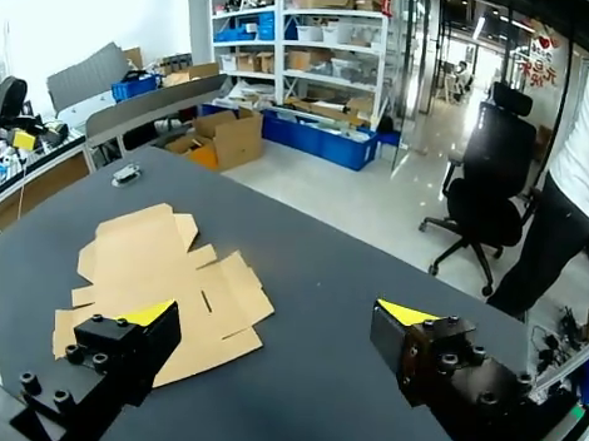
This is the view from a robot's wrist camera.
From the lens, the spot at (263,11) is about 2.24 metres away.
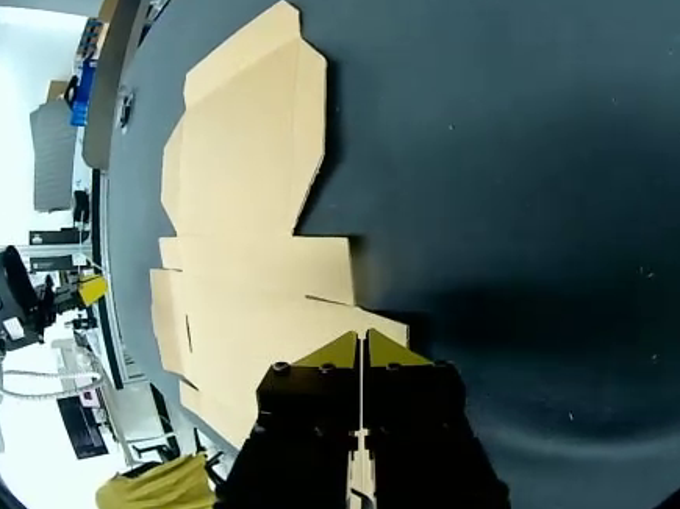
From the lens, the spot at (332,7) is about 0.17 metres away.
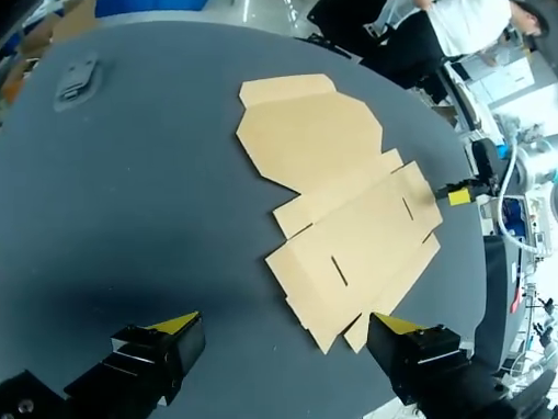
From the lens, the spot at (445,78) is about 1.03 metres away.
